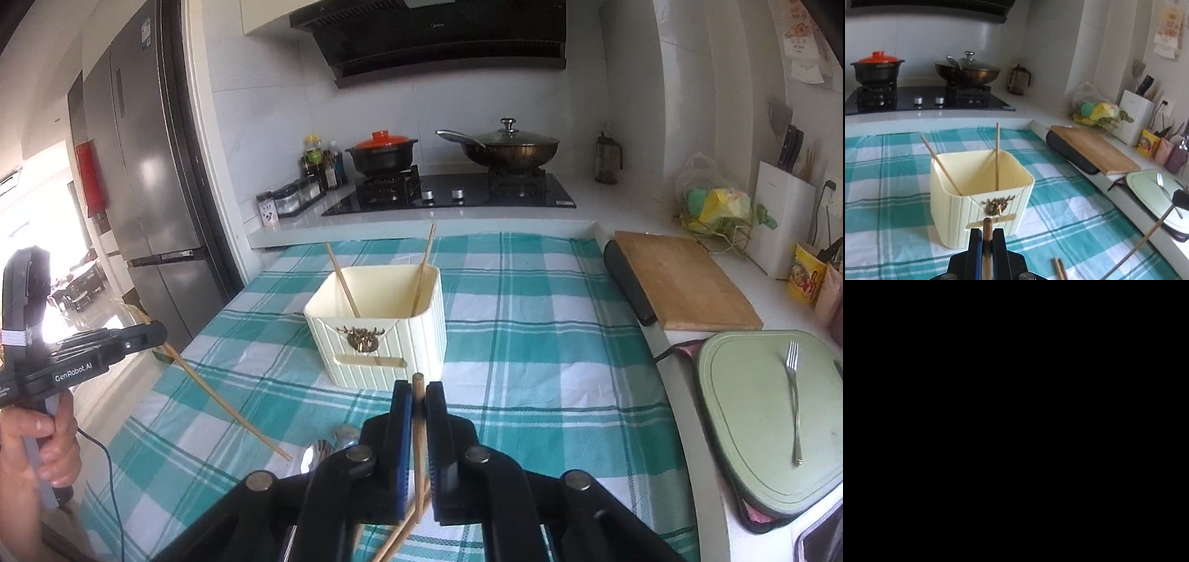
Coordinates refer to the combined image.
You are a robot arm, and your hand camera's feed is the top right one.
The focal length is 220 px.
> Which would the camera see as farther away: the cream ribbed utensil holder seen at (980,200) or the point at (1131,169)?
point at (1131,169)
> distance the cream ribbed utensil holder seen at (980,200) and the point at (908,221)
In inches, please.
6.8
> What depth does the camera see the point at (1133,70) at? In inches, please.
39.2
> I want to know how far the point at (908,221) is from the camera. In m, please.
0.360
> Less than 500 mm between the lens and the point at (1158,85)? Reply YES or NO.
NO.
